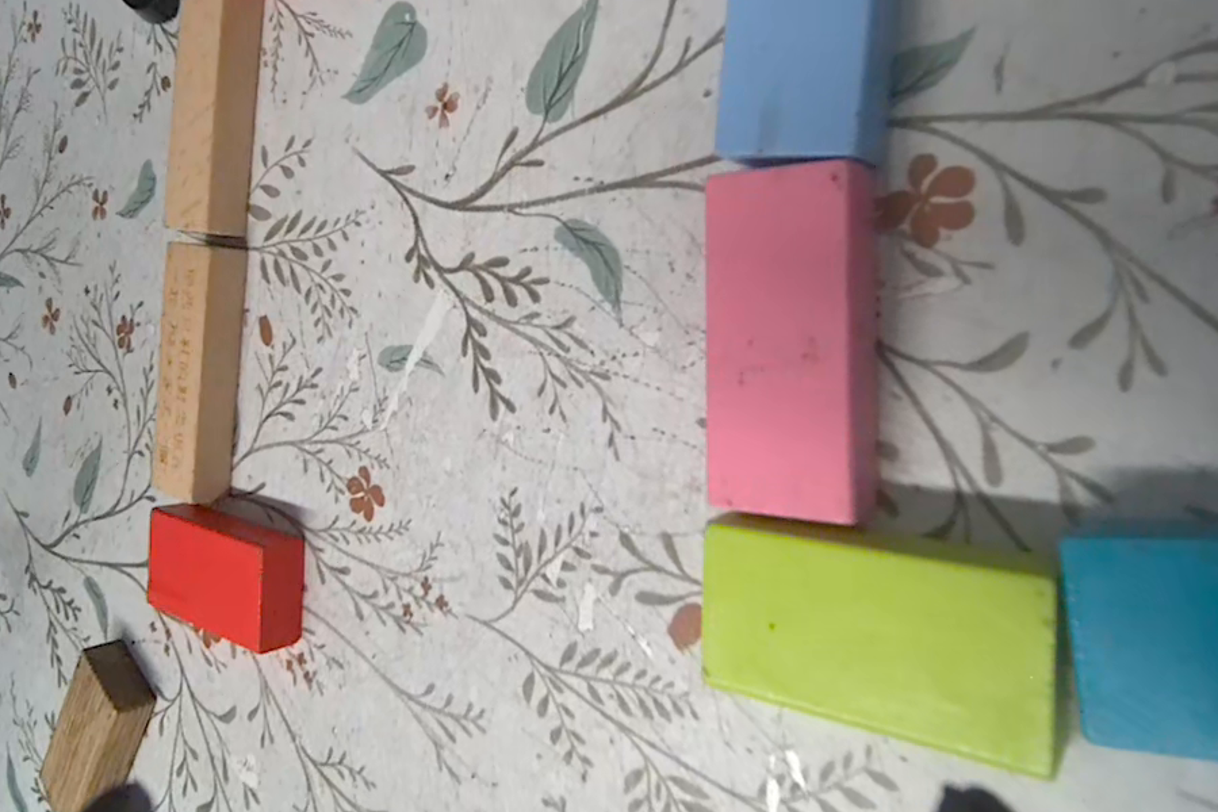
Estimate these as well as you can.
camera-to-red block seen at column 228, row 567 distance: 269mm
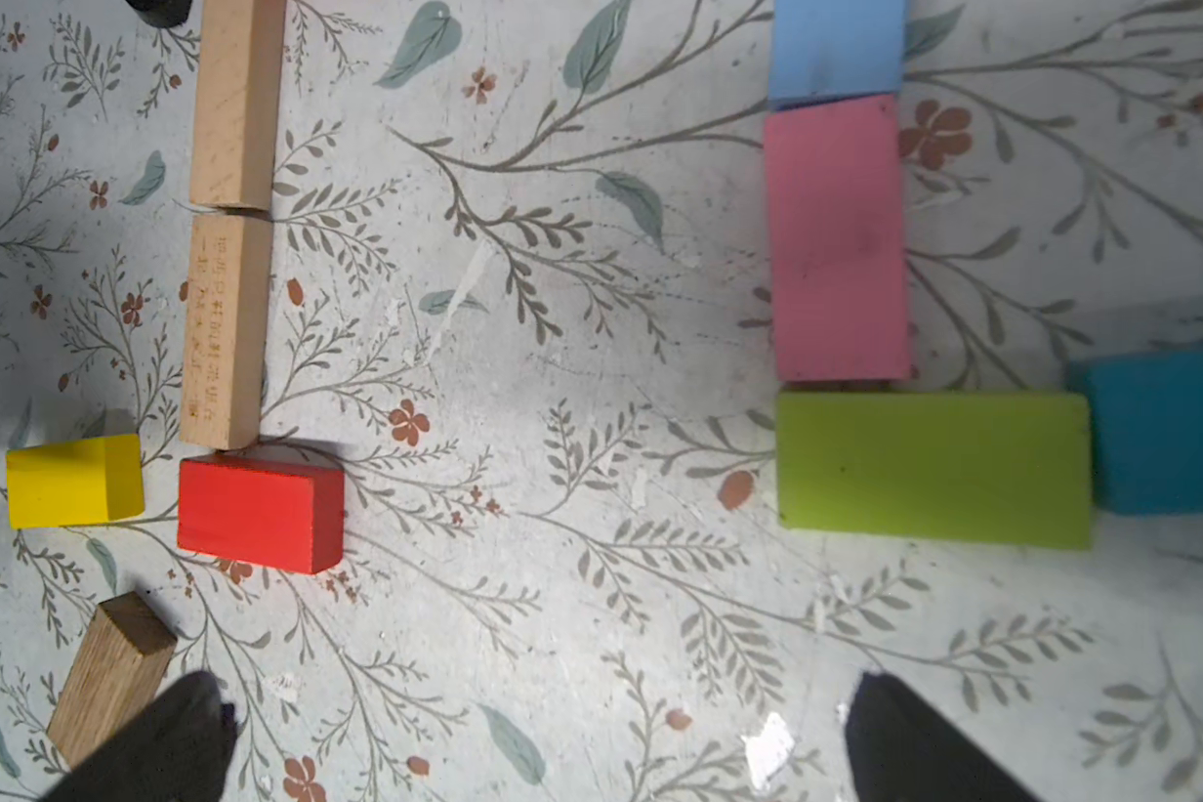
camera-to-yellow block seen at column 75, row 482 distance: 252mm
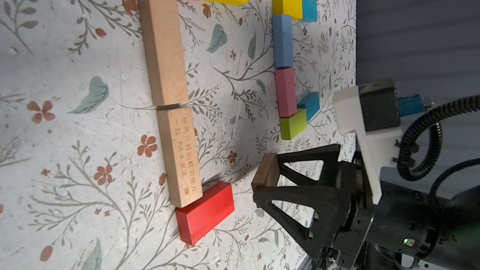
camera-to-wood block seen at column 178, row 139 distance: 196mm
